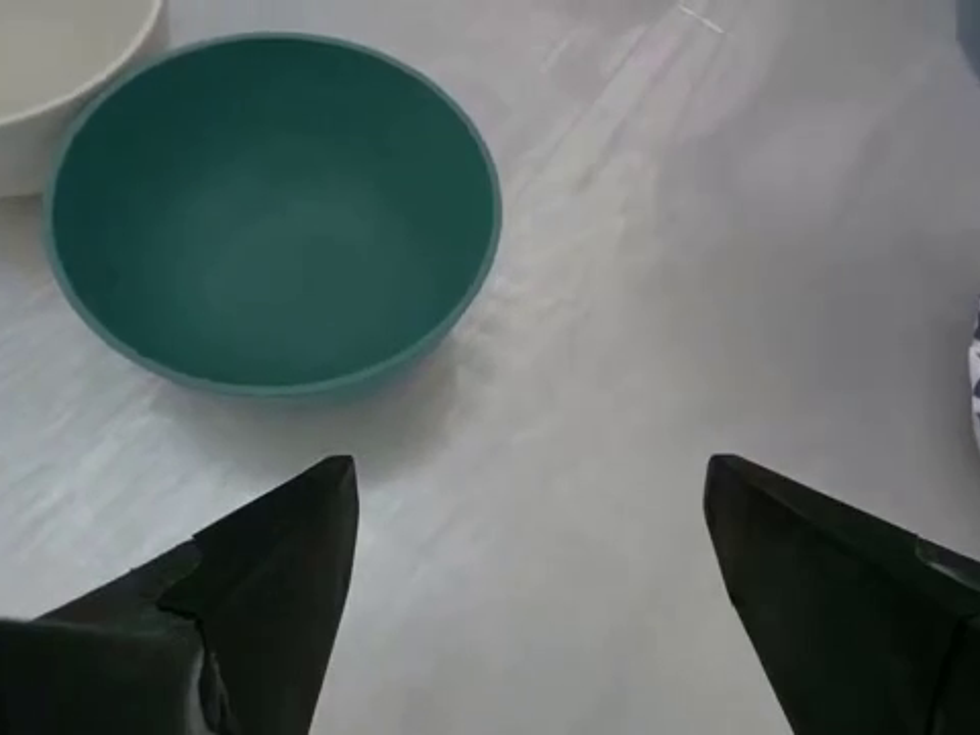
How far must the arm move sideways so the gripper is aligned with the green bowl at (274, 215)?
left: 0.094 m

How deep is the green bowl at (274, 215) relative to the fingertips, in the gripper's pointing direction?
approximately 0.188 m

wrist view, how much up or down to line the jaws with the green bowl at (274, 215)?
up: 0.024 m

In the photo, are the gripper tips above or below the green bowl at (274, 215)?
below

